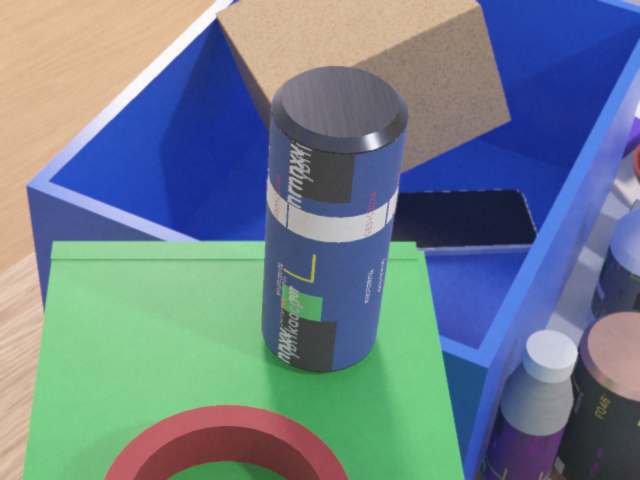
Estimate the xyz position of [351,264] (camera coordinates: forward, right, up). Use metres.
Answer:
(0.486, 0.013, -0.010)

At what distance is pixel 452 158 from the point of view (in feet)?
3.406

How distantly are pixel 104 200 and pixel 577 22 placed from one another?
39.9cm

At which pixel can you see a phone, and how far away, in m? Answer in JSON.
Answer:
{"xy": [464, 222], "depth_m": 0.968}

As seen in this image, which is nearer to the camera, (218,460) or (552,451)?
(218,460)

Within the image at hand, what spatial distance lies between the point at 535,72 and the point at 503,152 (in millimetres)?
87

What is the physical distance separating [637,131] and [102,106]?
4.006 feet

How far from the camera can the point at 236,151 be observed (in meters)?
1.005

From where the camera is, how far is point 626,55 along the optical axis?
943 millimetres

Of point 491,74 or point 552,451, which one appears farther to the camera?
point 491,74

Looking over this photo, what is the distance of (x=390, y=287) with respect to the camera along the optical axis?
1.894 feet

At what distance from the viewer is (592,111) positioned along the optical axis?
0.989m

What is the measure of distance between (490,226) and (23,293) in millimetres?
368

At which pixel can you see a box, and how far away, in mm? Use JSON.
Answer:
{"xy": [385, 45], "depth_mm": 774}

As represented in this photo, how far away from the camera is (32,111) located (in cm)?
205.5

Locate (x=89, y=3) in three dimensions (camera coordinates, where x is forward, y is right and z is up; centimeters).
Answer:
(230.3, -44.1, 45.3)

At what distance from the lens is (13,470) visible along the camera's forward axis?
2.576ft

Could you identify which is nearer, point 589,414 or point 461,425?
point 461,425

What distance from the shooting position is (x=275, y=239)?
49.1 centimetres
